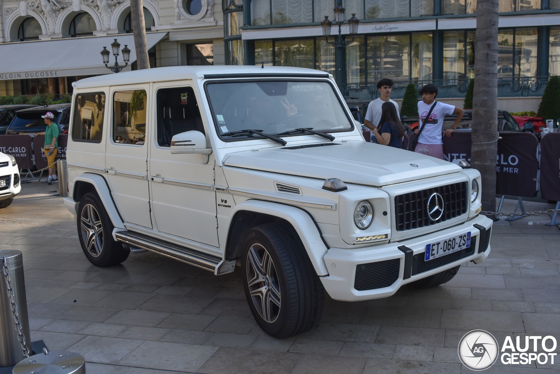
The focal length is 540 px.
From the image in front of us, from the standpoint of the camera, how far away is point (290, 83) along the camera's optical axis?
509 centimetres

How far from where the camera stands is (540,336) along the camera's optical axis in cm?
394

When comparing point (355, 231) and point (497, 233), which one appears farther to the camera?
point (497, 233)

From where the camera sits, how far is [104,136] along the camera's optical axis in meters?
5.86

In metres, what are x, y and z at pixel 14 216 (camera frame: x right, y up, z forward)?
(-4.80, -0.53, 9.69)

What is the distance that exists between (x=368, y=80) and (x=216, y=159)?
24231mm

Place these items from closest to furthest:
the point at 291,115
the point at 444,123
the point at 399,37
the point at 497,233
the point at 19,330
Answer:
the point at 19,330
the point at 291,115
the point at 497,233
the point at 444,123
the point at 399,37

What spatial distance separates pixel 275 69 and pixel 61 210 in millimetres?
6656

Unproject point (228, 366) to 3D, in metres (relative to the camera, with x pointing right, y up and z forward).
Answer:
(-0.36, -1.25, 3.74)

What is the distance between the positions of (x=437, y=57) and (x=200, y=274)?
2336 cm

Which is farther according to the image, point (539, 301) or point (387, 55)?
point (387, 55)

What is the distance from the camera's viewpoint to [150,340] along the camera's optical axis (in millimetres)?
4227

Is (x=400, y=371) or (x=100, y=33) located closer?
(x=400, y=371)

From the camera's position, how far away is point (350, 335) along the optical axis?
415 centimetres

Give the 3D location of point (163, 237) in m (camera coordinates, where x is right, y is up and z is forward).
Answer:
(-1.12, -0.49, 5.16)

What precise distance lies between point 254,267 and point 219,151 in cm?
101

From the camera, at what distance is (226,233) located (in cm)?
434

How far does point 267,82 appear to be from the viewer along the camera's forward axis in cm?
495

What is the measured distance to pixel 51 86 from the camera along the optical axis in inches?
1350

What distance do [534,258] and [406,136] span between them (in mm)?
4100

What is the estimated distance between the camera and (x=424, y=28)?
25703mm

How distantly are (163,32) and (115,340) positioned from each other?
28.1 m

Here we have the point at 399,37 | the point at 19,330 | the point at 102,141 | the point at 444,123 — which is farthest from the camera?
the point at 399,37
